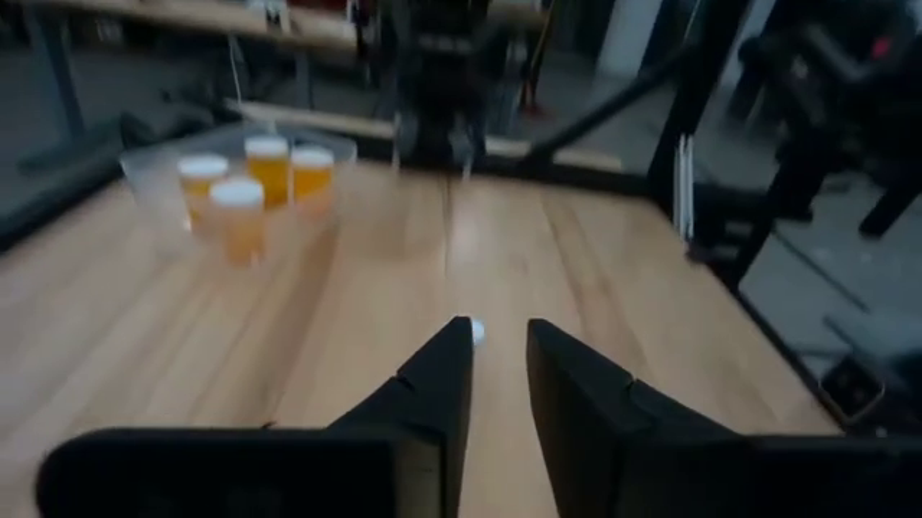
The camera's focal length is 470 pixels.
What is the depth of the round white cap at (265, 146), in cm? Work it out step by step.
Real size: about 4.4 cm
Opposite edges: (245, 146), (288, 146)
Apparent size = 288 - 245 = 43 px
Distance = focal length * real size / apparent size = 470 * 4.4 / 43 = 48.1 cm
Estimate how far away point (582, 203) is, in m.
0.692
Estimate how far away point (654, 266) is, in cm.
56.2
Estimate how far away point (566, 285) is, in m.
0.497
